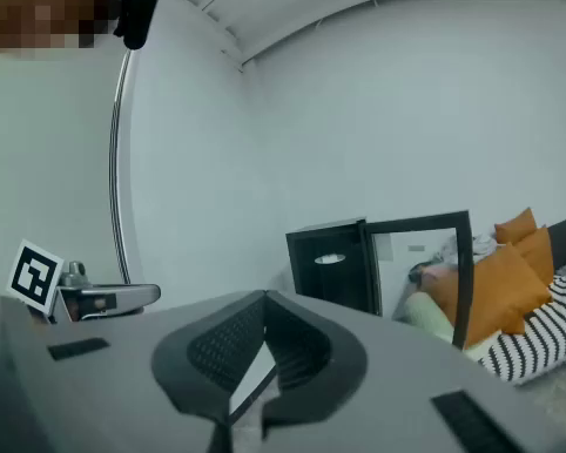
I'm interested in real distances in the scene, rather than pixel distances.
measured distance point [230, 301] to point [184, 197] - 818 millimeters.
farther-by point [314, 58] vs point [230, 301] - 983 millimeters.
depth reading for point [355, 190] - 1147 millimeters.
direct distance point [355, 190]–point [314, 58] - 1151 millimeters.
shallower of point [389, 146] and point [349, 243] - Point [349, 243].
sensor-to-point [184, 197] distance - 766 millimeters.
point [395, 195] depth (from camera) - 1035 millimeters.
